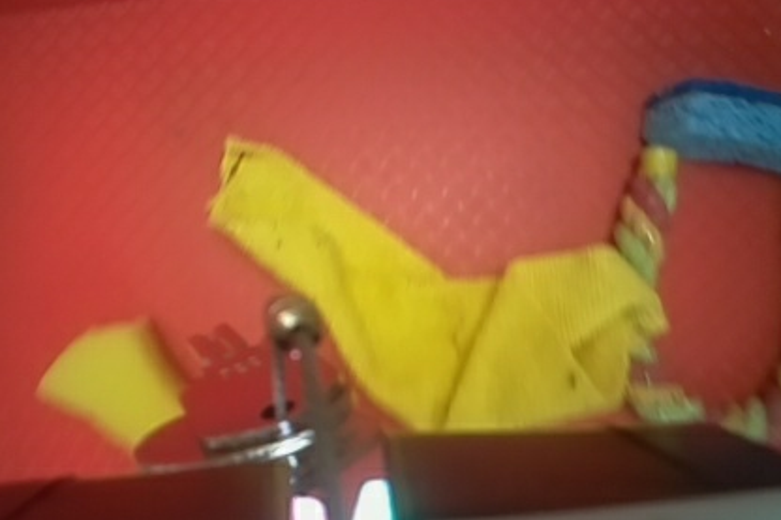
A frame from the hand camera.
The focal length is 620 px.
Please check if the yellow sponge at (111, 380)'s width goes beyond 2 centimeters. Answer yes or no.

yes

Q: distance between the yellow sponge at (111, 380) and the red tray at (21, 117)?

around 12.3 centimeters

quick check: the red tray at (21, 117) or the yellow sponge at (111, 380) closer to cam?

the yellow sponge

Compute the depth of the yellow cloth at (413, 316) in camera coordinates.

around 22.3 centimeters

